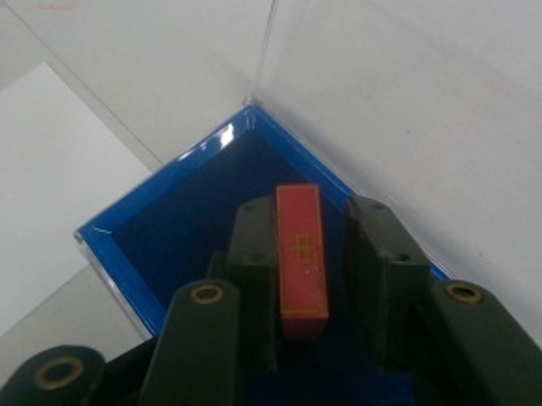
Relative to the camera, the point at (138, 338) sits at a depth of 14.2 cm.
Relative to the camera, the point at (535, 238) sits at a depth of 14.8 cm.
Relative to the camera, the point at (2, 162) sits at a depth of 17.8 cm.
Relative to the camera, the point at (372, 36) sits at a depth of 19.6 cm.
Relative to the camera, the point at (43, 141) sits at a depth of 18.2 cm.
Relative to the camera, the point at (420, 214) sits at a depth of 15.5 cm.
